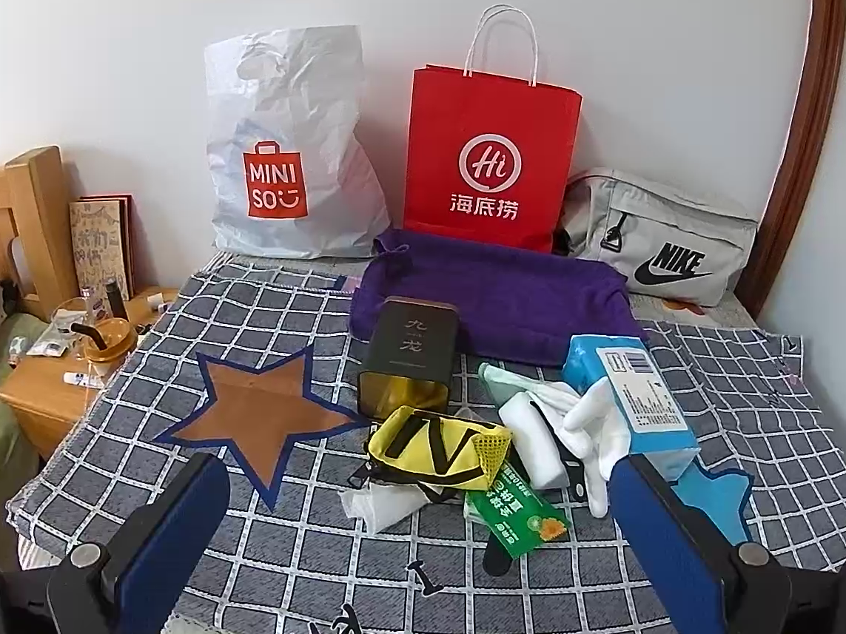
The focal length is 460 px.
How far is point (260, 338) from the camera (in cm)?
49.1
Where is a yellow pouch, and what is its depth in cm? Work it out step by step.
Position in the image: (425, 446)
Opposite edges: (371, 437), (502, 464)
Size in pixels = √((502 − 371)² + (464 − 437)²) = 134 px
Physical size ≈ 10.5 cm
Distance = focal length × physical size ÷ size in pixels = 460 × 10.5 ÷ 134 = 36.0 cm
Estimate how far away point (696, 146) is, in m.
0.660
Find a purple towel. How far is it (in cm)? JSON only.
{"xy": [520, 302], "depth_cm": 59.6}
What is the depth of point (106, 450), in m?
0.329
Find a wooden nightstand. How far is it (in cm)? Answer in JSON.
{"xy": [47, 406], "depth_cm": 54.8}
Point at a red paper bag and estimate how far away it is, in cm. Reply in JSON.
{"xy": [491, 142], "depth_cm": 57.3}
